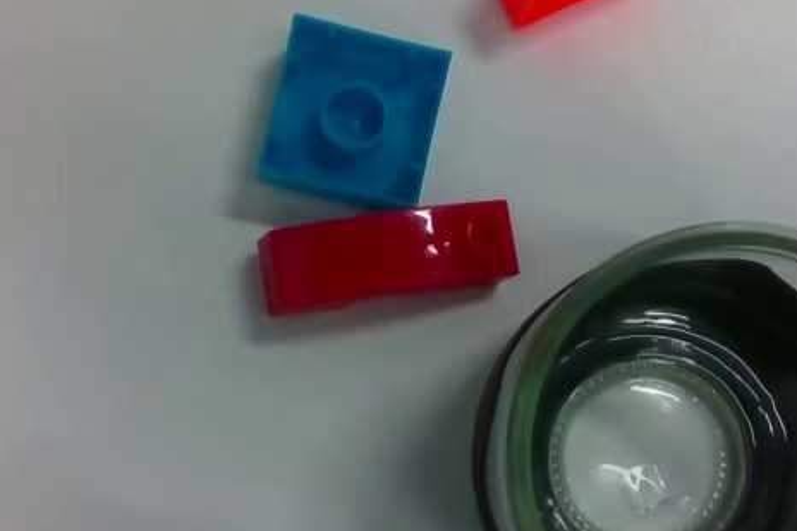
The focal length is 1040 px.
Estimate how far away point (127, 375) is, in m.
0.209
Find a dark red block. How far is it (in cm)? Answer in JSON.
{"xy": [385, 255], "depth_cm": 20.2}
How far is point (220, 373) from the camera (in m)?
0.210
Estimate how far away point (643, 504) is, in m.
0.208
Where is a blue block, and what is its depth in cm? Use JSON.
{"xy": [358, 110], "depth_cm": 20.6}
